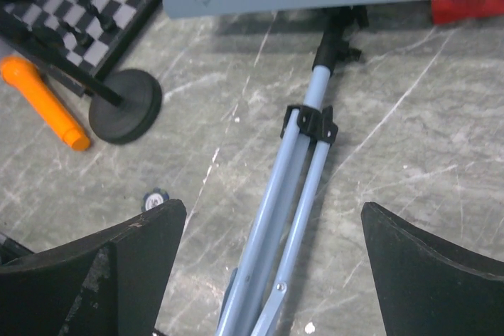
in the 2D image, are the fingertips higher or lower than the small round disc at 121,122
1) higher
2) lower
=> 2
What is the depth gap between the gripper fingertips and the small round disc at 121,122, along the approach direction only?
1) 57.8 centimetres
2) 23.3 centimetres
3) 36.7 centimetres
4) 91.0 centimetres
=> 2
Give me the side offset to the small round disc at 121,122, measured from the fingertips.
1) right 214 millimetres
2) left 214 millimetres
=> 2
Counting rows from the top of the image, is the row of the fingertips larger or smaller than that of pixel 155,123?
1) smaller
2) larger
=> 2
